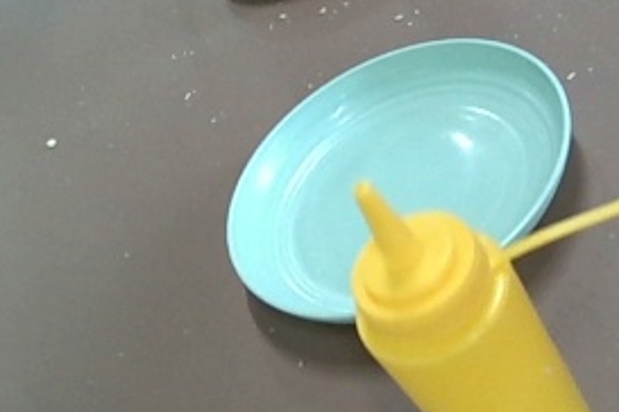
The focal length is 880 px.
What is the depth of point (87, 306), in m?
0.535
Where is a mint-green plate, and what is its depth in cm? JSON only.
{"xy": [456, 123], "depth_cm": 50.1}
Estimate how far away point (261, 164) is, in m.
0.521
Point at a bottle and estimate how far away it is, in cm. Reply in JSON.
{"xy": [447, 315], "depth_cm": 23.1}
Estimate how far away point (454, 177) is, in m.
0.473
